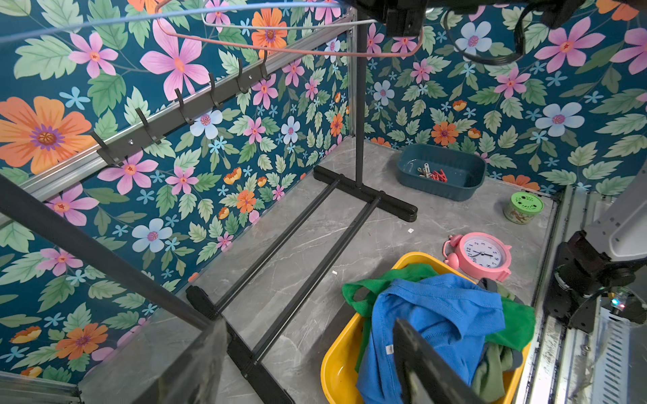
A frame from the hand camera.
Depth check: is the spot at pixel <246, 308> in front of the teal bin at <452, 190> from the camera's point of view? Reply YES or NO. Answer: YES
The spot at pixel <514, 320> or the spot at pixel <203, 372>, which one's closer? Answer in a sentence. Answer: The spot at pixel <203, 372> is nearer.
The spot at pixel <458, 108> and the spot at pixel <547, 115>: which is further from the camera? Answer in a sentence. Answer: The spot at pixel <458, 108> is further.
distance from camera to the spot at pixel <65, 279>? Tell me briefly. Answer: 0.455 metres or so.
How much distance separates the camera from the spot at pixel <300, 149>? Tell me briefly. Answer: Somewhere near 0.852 metres.
distance from the spot at pixel <246, 308> to the teal bin at <452, 190>? Answer in a sentence. Answer: I get 0.670 metres.
What is the distance between the spot at pixel <458, 108> and the spot at pixel <547, 115>, measured point to point? Tell me briefly. Answer: 0.220 metres or so.
